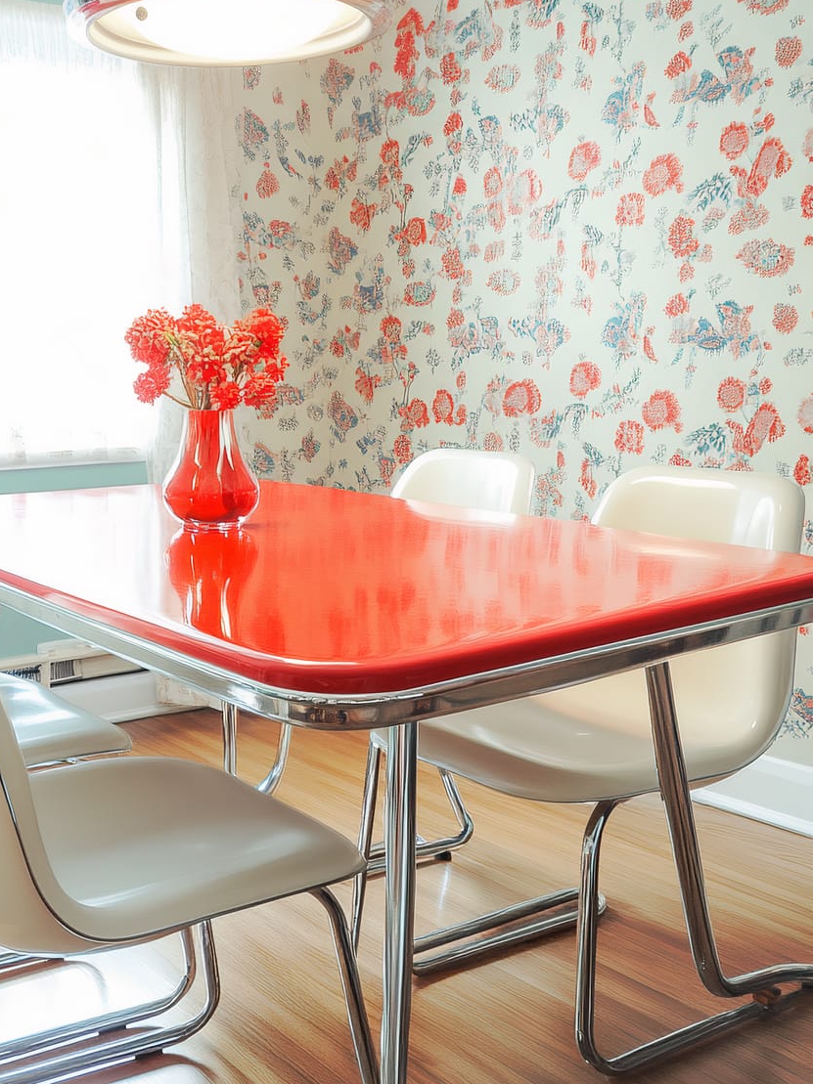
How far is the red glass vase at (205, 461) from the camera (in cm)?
197.5
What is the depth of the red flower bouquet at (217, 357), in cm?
195.8
